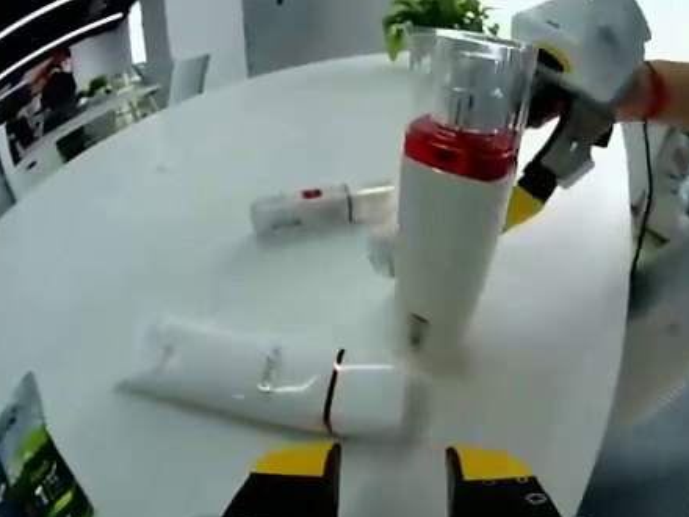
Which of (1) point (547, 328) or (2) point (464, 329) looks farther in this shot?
(1) point (547, 328)

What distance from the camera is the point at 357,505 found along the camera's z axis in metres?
0.122

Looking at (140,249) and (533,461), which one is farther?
(140,249)

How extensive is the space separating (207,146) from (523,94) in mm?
505

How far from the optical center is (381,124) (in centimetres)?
50.1

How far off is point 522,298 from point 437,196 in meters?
0.145

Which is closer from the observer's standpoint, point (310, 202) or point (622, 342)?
point (622, 342)

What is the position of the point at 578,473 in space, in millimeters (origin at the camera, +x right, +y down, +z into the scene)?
(120, 110, 114)

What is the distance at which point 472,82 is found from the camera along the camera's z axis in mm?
89

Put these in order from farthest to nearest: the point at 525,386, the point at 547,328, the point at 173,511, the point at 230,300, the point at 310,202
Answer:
the point at 310,202 > the point at 230,300 > the point at 547,328 > the point at 525,386 > the point at 173,511

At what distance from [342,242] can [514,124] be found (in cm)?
18.3

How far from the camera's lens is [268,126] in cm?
53.5

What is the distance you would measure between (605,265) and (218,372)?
31.4cm

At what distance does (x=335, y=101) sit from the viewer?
2.108ft

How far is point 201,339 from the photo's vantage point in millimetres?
182

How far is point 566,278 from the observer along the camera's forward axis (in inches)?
8.79

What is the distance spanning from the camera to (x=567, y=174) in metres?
0.178

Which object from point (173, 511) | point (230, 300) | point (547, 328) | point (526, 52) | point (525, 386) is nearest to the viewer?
point (526, 52)

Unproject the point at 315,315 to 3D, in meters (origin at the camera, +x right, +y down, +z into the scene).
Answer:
(-0.019, 0.036, 0.212)

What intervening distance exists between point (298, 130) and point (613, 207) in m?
0.462

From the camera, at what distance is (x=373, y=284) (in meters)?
0.230

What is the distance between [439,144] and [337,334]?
13.3 centimetres

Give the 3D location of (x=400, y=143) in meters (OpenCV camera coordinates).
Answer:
(0.071, -0.158, 0.430)
